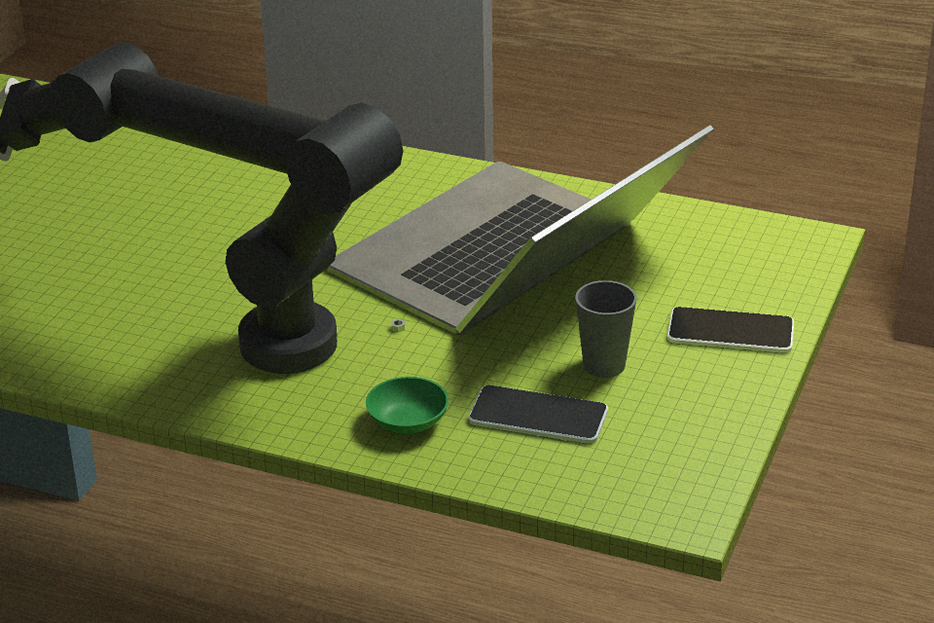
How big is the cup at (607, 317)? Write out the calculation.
True size ~ 11.5 cm
Endpoints: (604, 280), (614, 376)
Size in pixels = sqrt((614 - 604)**2 + (376 - 280)**2) = 97 px
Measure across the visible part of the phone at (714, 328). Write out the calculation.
True size ~ 15.0 cm
Endpoints: (669, 324), (792, 335)
Size in pixels = sqrt((792 - 669)**2 + (335 - 324)**2) = 123 px
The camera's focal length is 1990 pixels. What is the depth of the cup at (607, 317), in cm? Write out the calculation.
Depth = focal length * true size / size in pixels = 1990 * 11.5 / 97 = 235.9 cm
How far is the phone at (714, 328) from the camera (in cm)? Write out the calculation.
Depth = focal length * true size / size in pixels = 1990 * 15.0 / 123 = 242.7 cm
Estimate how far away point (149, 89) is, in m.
2.35
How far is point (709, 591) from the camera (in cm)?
317.4
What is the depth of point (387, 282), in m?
2.53
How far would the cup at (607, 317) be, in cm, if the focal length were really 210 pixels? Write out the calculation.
Depth = focal length * true size / size in pixels = 210 * 11.5 / 97 = 24.9 cm
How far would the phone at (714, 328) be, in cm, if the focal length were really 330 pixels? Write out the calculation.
Depth = focal length * true size / size in pixels = 330 * 15.0 / 123 = 40.2 cm
